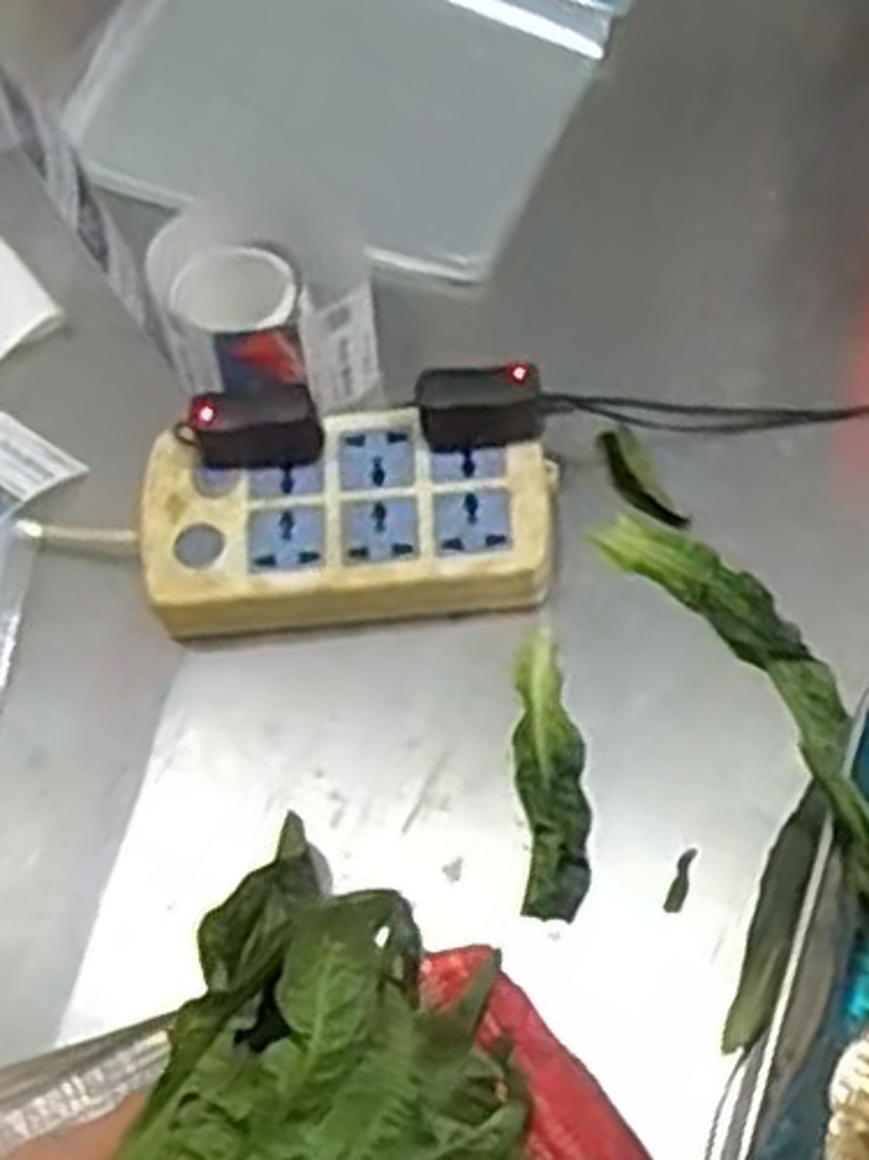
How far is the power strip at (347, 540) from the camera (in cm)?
65.0
